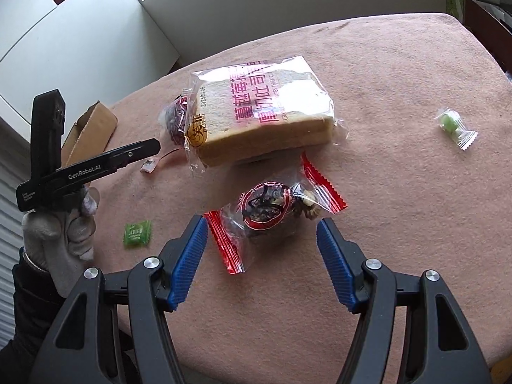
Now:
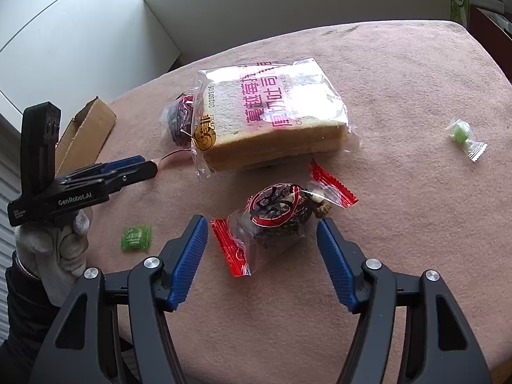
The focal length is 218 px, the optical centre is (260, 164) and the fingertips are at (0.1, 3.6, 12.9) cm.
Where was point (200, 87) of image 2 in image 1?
[193, 88]
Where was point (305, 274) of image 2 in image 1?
[294, 263]
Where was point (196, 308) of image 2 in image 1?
[192, 298]
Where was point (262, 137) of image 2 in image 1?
[250, 132]
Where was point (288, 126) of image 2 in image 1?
[275, 122]
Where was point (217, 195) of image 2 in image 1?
[212, 190]
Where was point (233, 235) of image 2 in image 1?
[226, 229]
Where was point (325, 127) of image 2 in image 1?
[310, 121]
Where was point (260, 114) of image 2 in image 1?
[249, 112]
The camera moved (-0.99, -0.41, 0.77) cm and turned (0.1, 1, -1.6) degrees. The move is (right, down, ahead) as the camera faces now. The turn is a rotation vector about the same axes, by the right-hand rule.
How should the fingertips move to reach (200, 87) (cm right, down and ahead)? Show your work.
Match in image 1: (193, 88)
Lens distortion: small
With the camera's turn undone = (193, 88) rotated by (-0.1, -1, 1.6) degrees = (191, 86)
Shift in x = 191 - 200 = -9 px, too small to triangulate
Depth by eye ≈ 16.5 cm
Right of the camera ≈ -4.8 cm
Down from the camera ≈ -6.3 cm
From the fingertips = (right, down, depth) - fingertips = (-4.8, -6.3, 16.5) - (0.1, 3.6, 12.9) = (-4.9, -9.9, 3.6) cm
Between the fingers? no
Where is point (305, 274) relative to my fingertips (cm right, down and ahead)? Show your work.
Match in image 1: (294, 263)
Lens distortion: too large to triangulate
Depth by eye ≈ 12.2 cm
Right of the camera ≈ 2.8 cm
Down from the camera ≈ 6.9 cm
From the fingertips = (right, down, depth) - fingertips = (2.8, 6.9, 12.2) - (0.1, 3.6, 12.9) = (2.7, 3.3, -0.7) cm
Between the fingers? no
